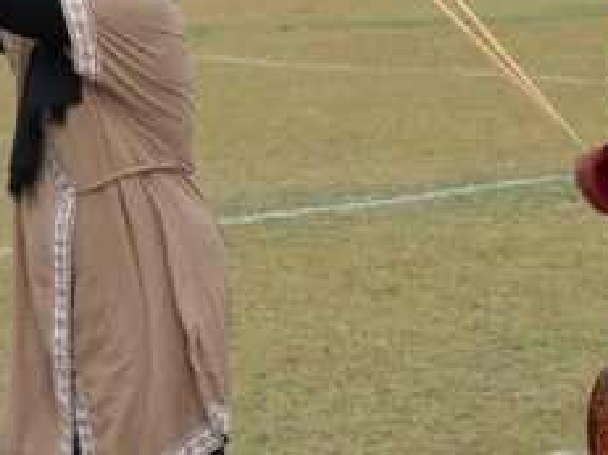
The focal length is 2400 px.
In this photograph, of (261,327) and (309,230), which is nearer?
(261,327)

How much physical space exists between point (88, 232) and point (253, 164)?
30.4ft

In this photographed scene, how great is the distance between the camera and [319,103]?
1758 cm

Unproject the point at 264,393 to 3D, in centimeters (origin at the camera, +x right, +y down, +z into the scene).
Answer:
(-14, 60, 873)

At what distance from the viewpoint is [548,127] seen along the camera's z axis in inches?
636

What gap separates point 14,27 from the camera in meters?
5.24

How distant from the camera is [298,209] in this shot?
42.5ft

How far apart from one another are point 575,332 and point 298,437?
1.96 meters

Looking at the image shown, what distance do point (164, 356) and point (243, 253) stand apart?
6.12m

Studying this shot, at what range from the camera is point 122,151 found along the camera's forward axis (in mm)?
5496

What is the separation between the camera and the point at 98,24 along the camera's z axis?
534 centimetres

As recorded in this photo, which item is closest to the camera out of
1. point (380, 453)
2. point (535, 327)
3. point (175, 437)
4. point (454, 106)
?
point (175, 437)

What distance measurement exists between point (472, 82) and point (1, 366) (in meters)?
9.88

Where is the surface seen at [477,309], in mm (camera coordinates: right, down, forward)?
(724, 341, 10158)

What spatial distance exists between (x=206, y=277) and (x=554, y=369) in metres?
3.72

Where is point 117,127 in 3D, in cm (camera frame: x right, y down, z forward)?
(-43, -23, 549)

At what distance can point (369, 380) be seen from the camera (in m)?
8.95

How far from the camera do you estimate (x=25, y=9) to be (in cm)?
521

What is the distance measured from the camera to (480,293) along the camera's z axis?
34.4 ft

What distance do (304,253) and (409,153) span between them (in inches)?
140

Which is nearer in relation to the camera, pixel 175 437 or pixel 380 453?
pixel 175 437

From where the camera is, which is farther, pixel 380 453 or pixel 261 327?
pixel 261 327

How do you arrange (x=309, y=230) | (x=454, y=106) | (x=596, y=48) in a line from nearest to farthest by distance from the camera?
(x=309, y=230) < (x=454, y=106) < (x=596, y=48)
